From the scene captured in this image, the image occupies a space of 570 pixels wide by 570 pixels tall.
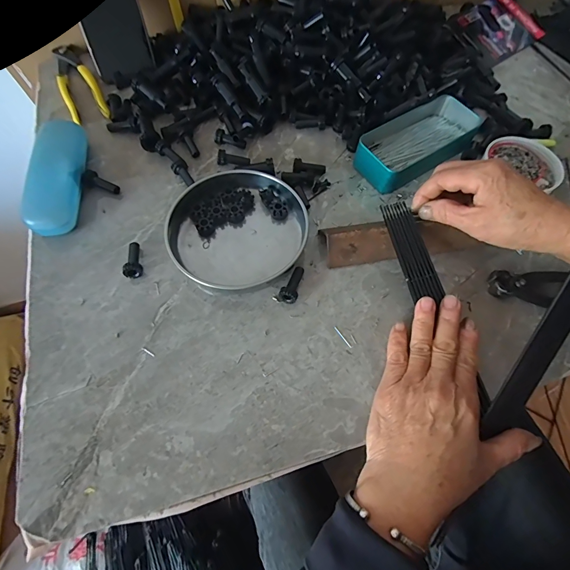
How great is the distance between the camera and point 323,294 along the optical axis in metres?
0.34

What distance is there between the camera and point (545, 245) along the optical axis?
29.3 centimetres

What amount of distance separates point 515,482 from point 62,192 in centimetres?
64.5

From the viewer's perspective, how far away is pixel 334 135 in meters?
0.45

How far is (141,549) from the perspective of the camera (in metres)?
0.79

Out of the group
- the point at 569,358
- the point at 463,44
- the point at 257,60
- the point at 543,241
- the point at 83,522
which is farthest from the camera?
the point at 463,44

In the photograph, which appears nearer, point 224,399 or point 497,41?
point 224,399

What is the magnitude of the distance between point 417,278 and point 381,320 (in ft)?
0.17

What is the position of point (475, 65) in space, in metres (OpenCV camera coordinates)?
(0.279, -0.322, 0.505)

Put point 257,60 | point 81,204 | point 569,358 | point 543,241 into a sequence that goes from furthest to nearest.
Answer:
point 257,60
point 81,204
point 569,358
point 543,241

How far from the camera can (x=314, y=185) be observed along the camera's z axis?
0.40 m

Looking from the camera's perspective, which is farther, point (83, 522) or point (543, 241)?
point (543, 241)

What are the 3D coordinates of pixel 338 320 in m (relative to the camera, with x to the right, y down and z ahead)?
(0.052, 0.035, 0.332)

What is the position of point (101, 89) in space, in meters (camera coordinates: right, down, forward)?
(-0.258, -0.275, 0.486)

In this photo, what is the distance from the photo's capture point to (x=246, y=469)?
275 mm

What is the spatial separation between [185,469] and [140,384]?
0.263 ft

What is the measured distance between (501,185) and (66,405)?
1.356 feet

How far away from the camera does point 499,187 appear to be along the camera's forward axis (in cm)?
29.5

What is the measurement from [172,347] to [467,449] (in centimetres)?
25.2

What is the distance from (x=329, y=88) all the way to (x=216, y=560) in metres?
0.92

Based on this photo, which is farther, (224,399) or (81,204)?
(81,204)

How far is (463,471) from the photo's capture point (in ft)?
0.80

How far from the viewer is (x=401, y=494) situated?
0.24 meters
